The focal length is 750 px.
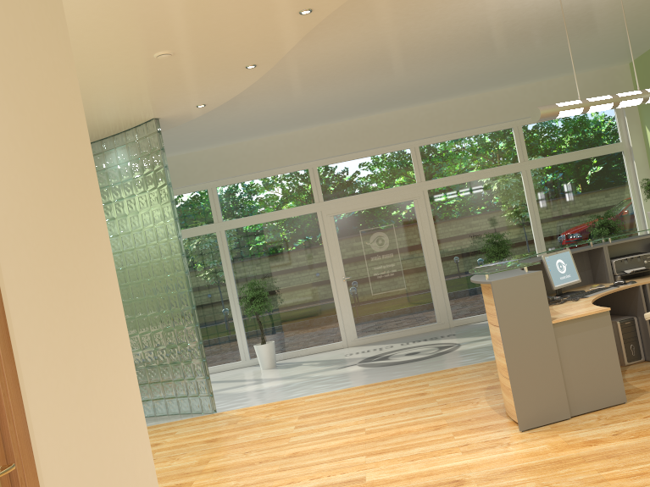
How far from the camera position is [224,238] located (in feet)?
39.4

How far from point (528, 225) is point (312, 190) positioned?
345 centimetres

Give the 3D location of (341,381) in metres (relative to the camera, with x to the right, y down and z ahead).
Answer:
(0.19, 1.62, 8.79)

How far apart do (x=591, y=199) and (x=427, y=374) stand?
5188 mm

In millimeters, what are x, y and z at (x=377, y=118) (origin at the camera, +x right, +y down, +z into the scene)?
(822, -1946, 11773)

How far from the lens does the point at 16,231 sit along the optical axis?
230 centimetres

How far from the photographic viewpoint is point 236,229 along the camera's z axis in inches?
473

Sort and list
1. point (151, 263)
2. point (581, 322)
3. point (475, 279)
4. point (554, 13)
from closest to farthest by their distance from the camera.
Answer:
point (581, 322) → point (475, 279) → point (554, 13) → point (151, 263)

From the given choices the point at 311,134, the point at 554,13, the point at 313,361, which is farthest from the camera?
the point at 311,134

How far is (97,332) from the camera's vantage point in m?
2.79

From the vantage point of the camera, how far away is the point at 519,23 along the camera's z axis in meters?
7.96

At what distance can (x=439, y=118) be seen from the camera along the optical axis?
11723mm

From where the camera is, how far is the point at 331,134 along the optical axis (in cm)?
1181

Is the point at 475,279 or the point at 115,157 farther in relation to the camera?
the point at 115,157

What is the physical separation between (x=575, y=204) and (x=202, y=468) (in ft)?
26.0

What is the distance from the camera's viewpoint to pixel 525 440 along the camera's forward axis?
4988 millimetres

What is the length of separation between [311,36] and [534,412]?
12.9 ft

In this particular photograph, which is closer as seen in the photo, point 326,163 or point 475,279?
point 475,279

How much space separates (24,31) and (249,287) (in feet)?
28.5

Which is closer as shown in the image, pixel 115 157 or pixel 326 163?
pixel 115 157

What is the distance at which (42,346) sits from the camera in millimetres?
2321

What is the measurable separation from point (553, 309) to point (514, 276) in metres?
0.86

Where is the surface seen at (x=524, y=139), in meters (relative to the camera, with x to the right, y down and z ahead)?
(3.12, -1.63, 11.76)
